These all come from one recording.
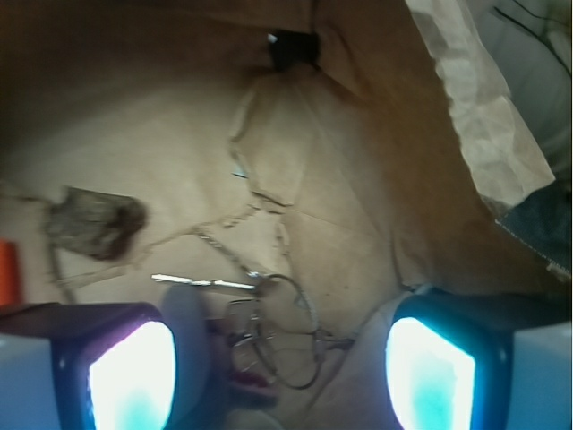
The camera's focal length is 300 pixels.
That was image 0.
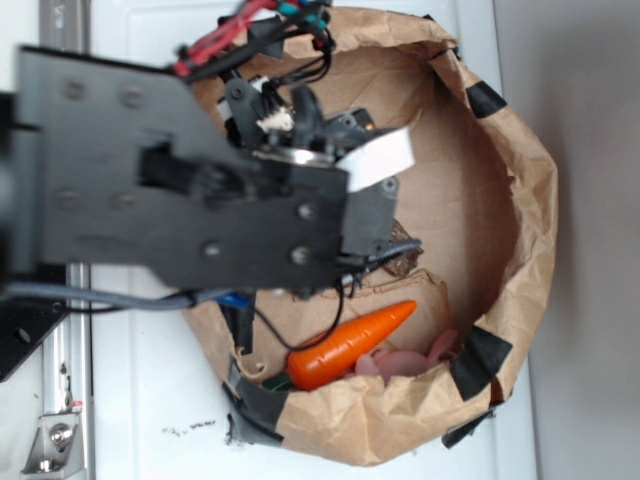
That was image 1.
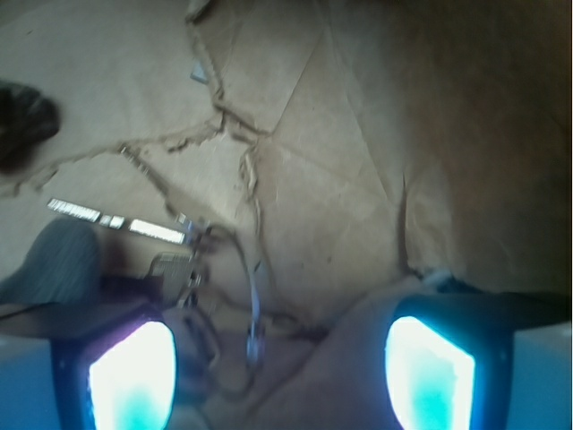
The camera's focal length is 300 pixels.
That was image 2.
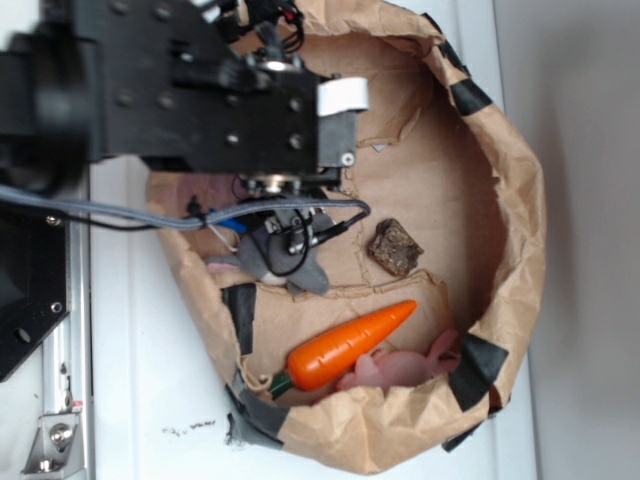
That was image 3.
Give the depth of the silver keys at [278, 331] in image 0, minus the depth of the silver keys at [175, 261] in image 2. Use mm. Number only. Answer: 45
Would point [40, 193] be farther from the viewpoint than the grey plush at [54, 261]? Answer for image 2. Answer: Yes
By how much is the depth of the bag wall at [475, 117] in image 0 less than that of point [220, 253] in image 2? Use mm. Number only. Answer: 39
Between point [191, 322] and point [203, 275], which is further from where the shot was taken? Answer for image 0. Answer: point [203, 275]
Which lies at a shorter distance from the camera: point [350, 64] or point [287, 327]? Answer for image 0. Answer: point [350, 64]
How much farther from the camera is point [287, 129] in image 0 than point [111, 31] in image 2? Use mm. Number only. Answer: 67
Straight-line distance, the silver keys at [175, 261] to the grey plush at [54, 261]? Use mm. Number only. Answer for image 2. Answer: 41
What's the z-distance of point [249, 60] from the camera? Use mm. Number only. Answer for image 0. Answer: 166
